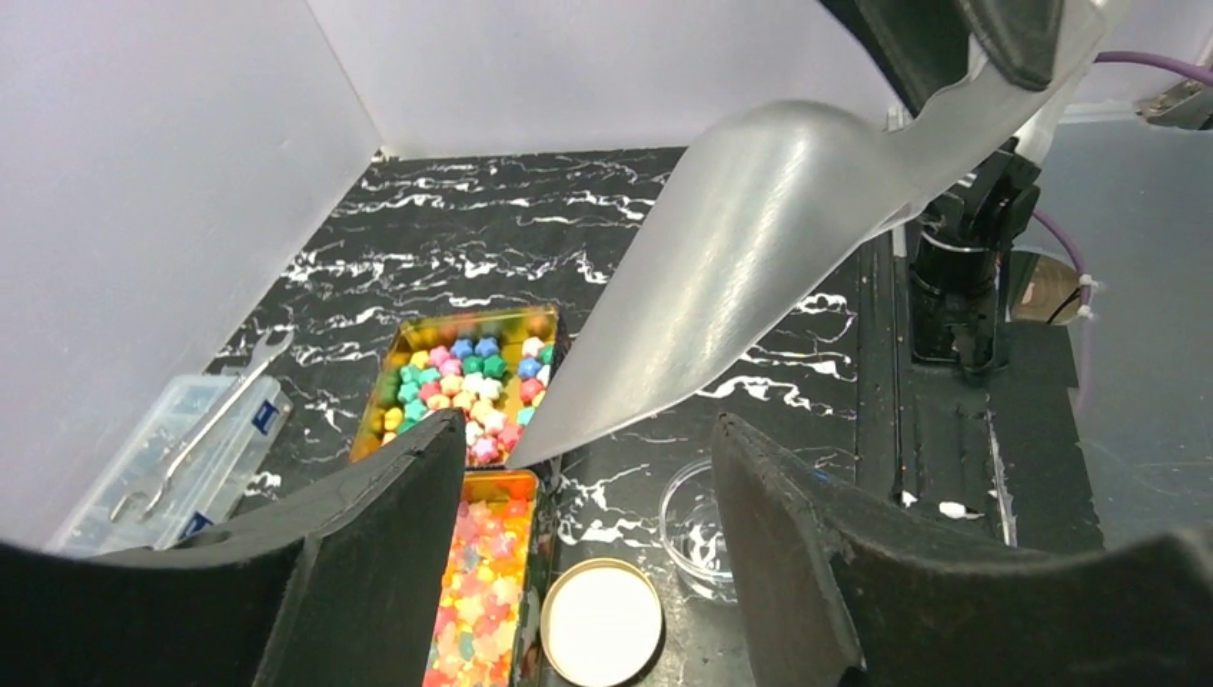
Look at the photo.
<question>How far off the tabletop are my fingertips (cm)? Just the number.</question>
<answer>32.1</answer>
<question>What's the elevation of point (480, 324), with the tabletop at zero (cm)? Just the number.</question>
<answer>3.3</answer>
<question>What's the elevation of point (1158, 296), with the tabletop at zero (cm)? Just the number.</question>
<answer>0.0</answer>
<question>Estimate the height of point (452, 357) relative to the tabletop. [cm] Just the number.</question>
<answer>1.7</answer>
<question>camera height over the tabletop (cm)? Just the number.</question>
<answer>44.2</answer>
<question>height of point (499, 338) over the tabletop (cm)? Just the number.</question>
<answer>1.6</answer>
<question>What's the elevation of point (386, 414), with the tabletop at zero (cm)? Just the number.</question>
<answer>1.8</answer>
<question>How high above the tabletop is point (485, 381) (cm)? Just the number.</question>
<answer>1.9</answer>
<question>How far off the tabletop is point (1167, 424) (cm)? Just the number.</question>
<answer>0.0</answer>
